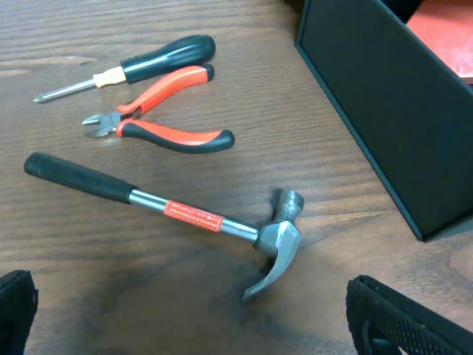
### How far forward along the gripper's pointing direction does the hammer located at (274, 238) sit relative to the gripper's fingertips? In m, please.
0.070

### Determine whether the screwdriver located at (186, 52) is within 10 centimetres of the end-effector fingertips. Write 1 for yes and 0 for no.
0

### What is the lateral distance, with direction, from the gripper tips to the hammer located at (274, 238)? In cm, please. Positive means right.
4.5

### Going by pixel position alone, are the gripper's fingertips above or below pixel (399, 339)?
above

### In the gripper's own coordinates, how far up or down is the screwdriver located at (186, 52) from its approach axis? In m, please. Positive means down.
-0.050

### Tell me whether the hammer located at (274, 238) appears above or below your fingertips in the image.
above

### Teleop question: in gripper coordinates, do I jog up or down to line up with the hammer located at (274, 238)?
down

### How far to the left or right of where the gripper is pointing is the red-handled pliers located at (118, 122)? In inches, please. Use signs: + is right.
-2.1

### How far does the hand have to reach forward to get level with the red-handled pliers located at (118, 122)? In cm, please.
15.2

